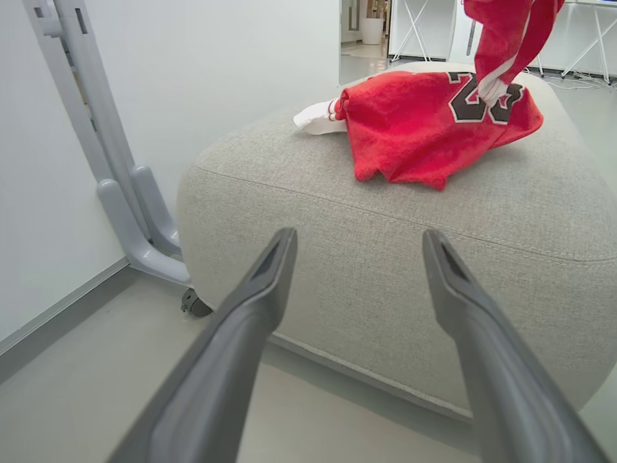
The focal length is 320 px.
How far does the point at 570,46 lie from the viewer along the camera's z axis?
224.4 centimetres

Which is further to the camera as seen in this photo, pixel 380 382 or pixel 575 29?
pixel 575 29

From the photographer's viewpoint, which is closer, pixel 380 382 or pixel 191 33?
pixel 380 382

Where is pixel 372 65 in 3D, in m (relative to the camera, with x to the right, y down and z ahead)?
(0.617, -1.598, 2.925)

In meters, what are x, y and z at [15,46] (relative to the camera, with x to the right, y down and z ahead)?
(-0.384, -0.241, 0.426)

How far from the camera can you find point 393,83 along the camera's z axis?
0.30m

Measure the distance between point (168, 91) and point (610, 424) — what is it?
0.92m

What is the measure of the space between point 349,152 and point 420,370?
253 mm

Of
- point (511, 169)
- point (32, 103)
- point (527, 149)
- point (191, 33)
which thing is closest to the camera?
point (511, 169)

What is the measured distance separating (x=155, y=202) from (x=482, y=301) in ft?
2.22

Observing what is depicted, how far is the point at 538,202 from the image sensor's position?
0.27m

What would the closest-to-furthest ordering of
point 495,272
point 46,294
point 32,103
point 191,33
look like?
point 495,272 < point 32,103 < point 46,294 < point 191,33

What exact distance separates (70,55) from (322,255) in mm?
497

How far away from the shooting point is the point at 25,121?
46.0cm

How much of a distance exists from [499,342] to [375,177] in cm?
27.1

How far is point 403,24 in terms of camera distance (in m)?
2.90

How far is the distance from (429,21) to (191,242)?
3276mm

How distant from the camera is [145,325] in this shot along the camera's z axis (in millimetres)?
604

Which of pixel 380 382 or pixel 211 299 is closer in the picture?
pixel 380 382

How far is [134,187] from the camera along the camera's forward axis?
62.6 centimetres

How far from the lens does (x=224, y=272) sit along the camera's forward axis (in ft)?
1.37

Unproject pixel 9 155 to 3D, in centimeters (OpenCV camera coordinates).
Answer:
(-40.4, -10.3, 45.5)

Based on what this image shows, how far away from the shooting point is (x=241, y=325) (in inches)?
3.13
